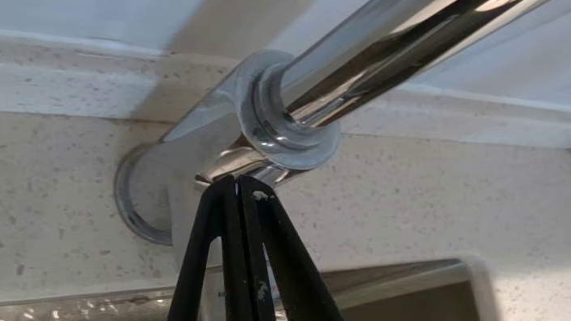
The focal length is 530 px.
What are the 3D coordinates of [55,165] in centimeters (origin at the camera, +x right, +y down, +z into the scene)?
(-10.9, 0.2, 23.7)

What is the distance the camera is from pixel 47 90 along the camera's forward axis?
227 mm

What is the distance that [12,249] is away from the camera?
21.2cm

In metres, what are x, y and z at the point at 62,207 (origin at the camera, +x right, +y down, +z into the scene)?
(-0.104, 0.021, 0.232)

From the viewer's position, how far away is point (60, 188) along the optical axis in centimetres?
23.4

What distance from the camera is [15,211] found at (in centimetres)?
21.8

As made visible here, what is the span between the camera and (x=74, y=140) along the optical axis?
24.7 centimetres

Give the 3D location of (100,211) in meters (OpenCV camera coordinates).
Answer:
(-0.090, 0.024, 0.243)

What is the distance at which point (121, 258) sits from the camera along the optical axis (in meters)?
0.240

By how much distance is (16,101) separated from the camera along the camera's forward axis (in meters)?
0.227

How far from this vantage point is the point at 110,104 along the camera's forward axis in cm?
25.2

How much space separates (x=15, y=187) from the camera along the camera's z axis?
0.222m
